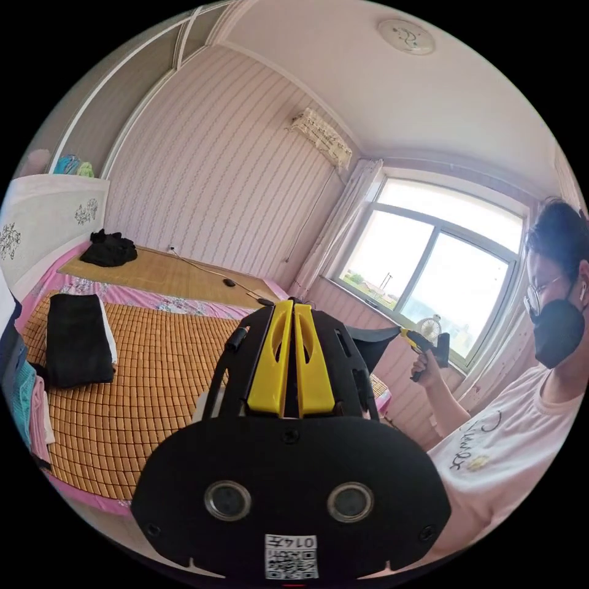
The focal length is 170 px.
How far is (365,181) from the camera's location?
2.217 meters

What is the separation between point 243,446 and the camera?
0.042 m

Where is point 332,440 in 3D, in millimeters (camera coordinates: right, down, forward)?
(11, 46, 44)

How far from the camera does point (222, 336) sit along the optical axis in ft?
2.983

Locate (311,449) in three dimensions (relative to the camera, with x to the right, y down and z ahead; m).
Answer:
(0.004, 0.047, 0.042)

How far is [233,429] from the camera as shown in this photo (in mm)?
46

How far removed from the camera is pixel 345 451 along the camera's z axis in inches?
1.61

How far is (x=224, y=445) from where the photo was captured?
0.041 metres

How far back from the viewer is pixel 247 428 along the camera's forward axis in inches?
1.85

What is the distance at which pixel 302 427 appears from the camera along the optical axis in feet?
0.159

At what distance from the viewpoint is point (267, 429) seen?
0.047 metres
